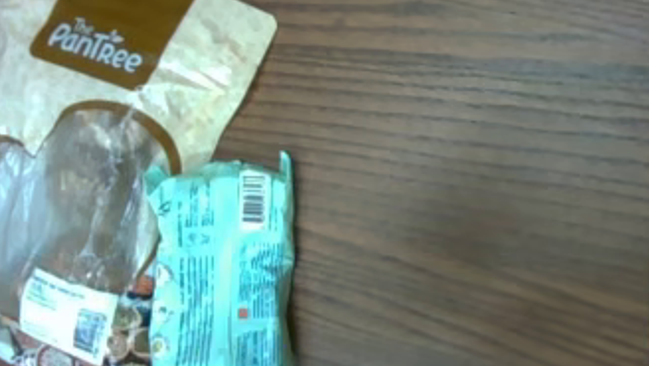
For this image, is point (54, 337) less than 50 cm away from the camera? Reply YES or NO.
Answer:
YES
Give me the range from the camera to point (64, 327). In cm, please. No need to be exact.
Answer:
34 cm
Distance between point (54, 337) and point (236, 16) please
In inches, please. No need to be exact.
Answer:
8 in
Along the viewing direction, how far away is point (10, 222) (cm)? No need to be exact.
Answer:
35 cm
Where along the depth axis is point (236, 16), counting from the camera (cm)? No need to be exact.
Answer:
34 cm
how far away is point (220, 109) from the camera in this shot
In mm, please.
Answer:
341 mm
